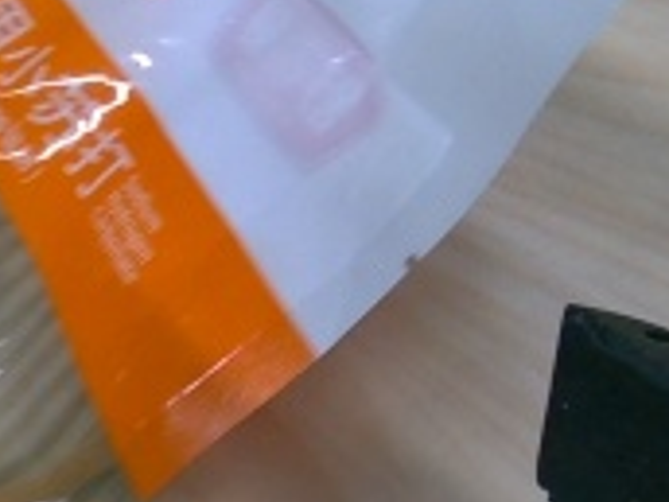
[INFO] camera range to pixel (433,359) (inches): 7
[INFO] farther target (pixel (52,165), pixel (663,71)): pixel (663,71)
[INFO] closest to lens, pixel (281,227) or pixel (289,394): pixel (281,227)
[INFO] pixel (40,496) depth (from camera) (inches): 5
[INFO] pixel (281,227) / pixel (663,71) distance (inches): 4
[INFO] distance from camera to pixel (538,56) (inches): 6
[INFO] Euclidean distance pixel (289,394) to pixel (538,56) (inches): 3
